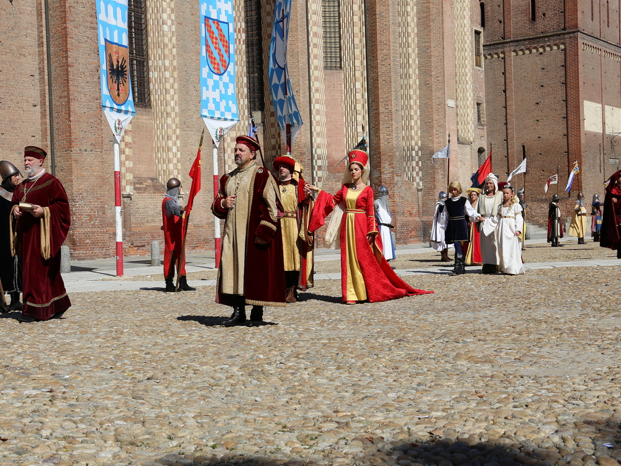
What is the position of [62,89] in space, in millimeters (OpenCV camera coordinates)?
(-6802, -3925, 20041)

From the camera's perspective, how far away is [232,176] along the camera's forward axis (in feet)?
26.5

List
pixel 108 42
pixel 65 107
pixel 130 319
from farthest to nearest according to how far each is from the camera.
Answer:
pixel 65 107, pixel 108 42, pixel 130 319

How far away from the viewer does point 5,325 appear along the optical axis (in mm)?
8370

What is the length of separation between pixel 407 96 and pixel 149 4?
11.3 m

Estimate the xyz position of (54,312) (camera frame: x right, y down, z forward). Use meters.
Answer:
(-3.01, 0.94, 8.60)

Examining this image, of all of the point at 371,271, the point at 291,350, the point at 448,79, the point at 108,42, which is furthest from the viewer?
the point at 448,79

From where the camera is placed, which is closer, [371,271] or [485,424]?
[485,424]

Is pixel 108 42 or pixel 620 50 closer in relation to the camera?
pixel 108 42

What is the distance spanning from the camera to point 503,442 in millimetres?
3680

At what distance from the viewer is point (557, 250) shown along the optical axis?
896 inches

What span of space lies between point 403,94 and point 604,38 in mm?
21987

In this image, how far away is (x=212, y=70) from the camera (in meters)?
16.3

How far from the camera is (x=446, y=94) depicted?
102ft

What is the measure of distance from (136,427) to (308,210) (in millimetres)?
7584

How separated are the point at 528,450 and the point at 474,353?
264 cm

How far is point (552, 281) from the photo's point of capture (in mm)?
12529

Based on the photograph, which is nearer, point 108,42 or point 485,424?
point 485,424

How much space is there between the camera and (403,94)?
2996 cm

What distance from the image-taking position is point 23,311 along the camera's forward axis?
8.64 metres

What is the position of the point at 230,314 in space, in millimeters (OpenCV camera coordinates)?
(-999, 1007, 9123)

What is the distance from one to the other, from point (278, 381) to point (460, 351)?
1.82m

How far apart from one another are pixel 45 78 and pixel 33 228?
12.9m
